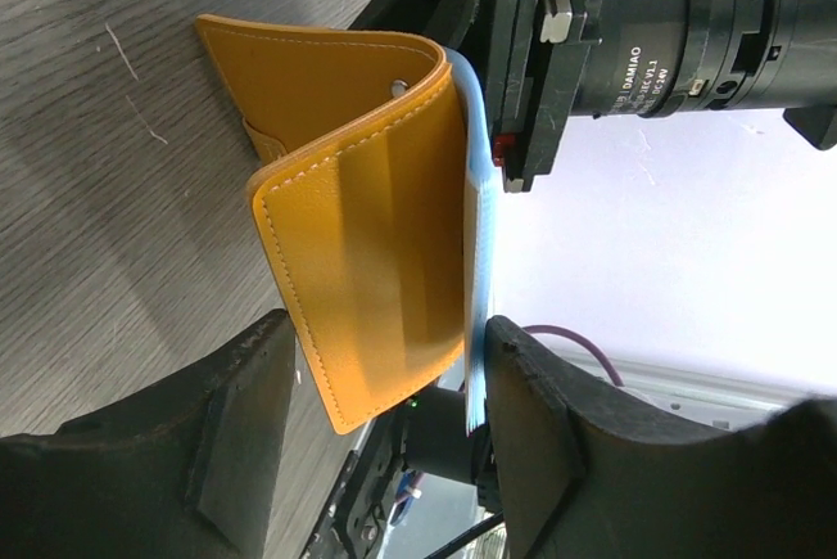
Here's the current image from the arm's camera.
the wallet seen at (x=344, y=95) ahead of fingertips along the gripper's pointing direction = 6 cm
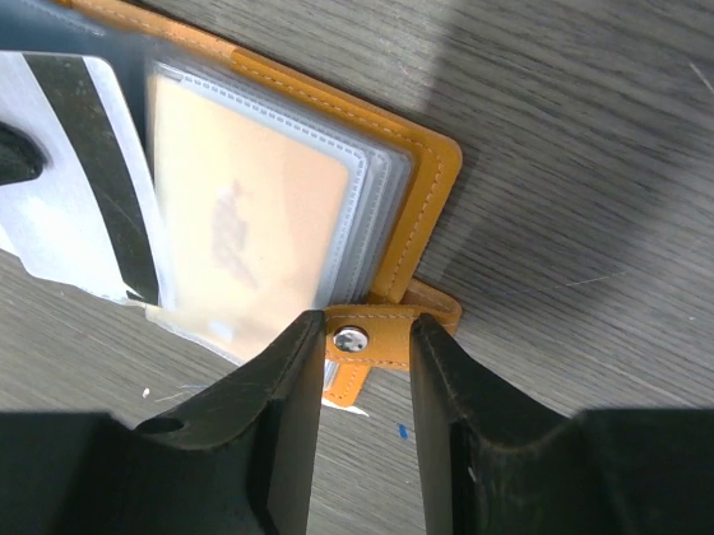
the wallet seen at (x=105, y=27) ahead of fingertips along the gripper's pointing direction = 4 cm
